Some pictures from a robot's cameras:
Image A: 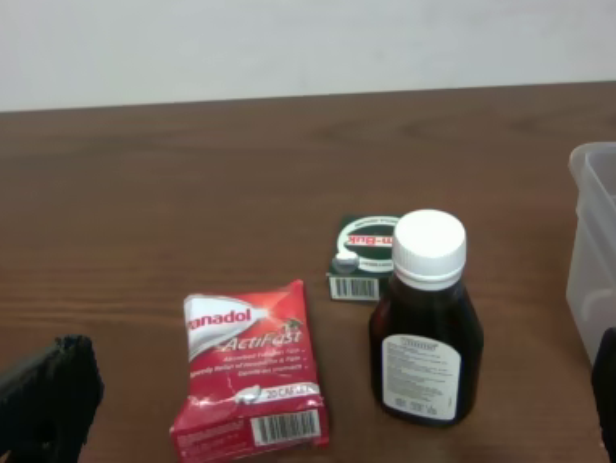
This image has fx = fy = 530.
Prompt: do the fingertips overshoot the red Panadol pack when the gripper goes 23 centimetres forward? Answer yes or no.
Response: Yes

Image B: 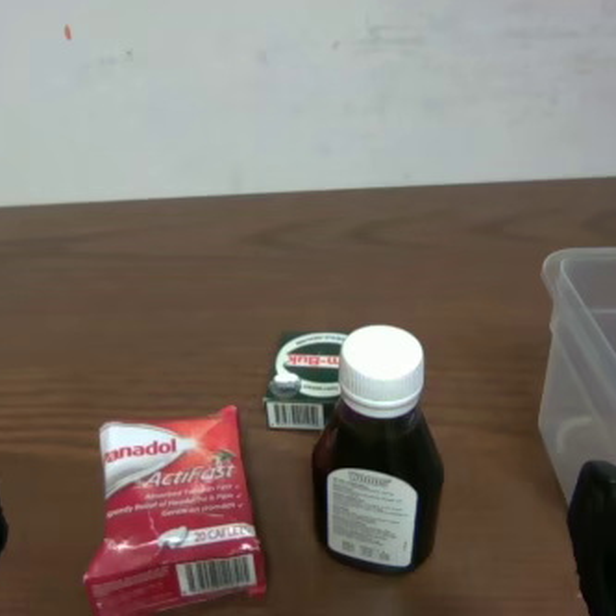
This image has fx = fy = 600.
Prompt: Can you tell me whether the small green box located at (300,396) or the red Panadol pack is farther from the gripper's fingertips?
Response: The small green box

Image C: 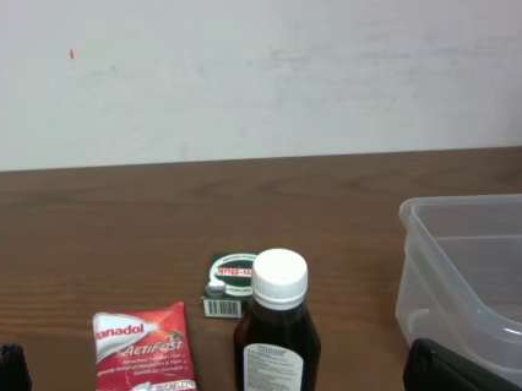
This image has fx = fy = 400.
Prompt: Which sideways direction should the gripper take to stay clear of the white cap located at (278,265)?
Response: Left

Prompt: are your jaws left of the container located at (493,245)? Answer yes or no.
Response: Yes

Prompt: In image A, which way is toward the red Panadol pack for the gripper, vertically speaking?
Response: Down

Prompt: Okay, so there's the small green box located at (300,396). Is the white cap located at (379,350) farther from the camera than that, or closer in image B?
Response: Closer

